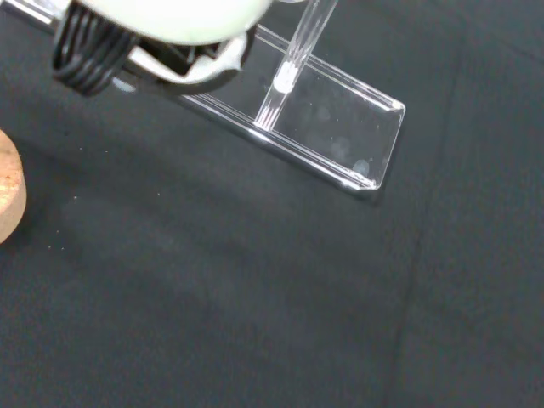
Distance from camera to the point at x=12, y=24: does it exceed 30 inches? Nope.
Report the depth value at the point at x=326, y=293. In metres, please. Roughly 0.33 metres.
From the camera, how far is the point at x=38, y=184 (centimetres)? Roughly 31 centimetres.
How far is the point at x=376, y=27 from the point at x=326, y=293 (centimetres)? Roughly 27 centimetres.
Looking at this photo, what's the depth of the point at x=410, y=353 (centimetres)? Roughly 33 centimetres.
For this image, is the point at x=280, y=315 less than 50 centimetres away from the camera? Yep.
